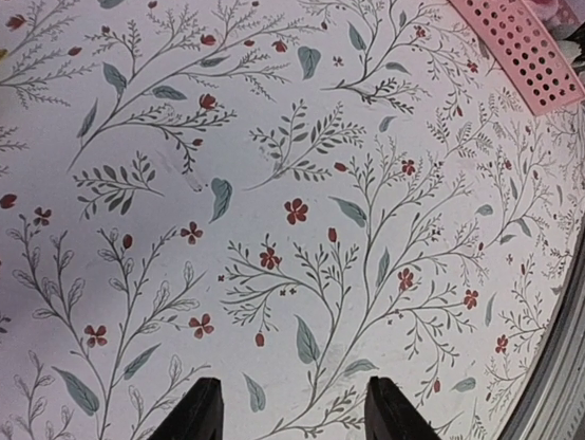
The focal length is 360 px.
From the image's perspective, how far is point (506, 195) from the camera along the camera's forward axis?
0.315 meters

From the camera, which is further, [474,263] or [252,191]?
[474,263]

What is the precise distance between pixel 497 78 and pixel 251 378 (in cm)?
40.4

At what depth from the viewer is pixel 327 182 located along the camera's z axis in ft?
0.805

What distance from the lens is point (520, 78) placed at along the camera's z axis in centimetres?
35.5

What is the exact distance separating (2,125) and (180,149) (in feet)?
0.406

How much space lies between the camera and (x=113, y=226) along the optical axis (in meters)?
0.191

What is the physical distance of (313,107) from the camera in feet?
0.833

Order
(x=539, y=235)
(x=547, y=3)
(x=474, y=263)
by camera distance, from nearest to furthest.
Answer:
(x=474, y=263), (x=539, y=235), (x=547, y=3)

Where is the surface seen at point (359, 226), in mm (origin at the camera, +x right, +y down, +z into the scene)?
(47, 5, 247)

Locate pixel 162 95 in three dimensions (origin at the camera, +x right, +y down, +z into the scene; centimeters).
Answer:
(-8.5, -8.1, 21.6)

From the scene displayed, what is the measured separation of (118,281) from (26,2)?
0.744 ft

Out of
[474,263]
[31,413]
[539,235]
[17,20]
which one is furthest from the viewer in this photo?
[539,235]

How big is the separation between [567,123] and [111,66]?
569 mm

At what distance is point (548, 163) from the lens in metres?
0.363

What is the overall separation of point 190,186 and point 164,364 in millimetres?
106

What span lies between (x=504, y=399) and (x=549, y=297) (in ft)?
0.412

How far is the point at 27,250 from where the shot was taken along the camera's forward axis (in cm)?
17.0

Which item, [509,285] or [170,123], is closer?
[170,123]

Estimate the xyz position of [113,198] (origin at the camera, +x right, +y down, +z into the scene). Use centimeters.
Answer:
(-10.5, -1.2, 19.4)

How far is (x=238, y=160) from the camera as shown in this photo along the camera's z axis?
0.226 meters

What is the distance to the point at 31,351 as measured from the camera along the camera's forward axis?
15.9 cm
